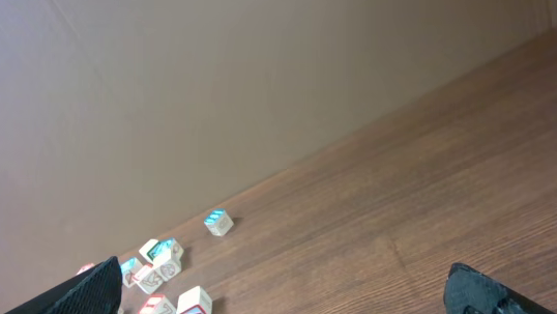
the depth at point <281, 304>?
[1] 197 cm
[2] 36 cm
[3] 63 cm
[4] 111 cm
[2] 36 cm
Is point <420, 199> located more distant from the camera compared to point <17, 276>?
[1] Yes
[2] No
[2] No
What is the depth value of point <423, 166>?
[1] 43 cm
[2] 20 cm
[1] 43 cm
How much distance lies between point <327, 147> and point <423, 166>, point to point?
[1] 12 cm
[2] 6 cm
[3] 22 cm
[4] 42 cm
[3] 22 cm
